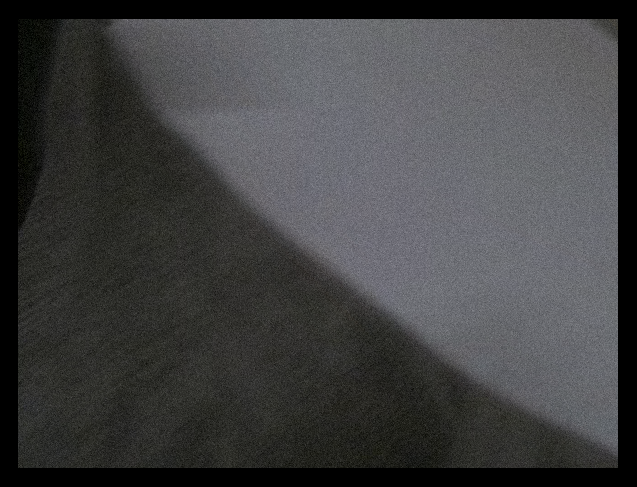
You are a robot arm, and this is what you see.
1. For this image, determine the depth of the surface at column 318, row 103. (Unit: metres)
It's roughly 0.518 metres from the lens.
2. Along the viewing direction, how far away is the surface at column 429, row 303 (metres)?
Estimated at 0.415 metres.
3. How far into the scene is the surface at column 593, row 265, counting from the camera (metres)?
Estimated at 0.483 metres.
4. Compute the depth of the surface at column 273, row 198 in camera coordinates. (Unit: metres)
Looks like 0.436 metres.
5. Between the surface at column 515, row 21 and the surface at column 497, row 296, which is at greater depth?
The surface at column 515, row 21, I'd say.
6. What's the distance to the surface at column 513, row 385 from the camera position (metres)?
That's 0.393 metres.
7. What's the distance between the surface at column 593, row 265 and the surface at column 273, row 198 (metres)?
Just about 0.225 metres.
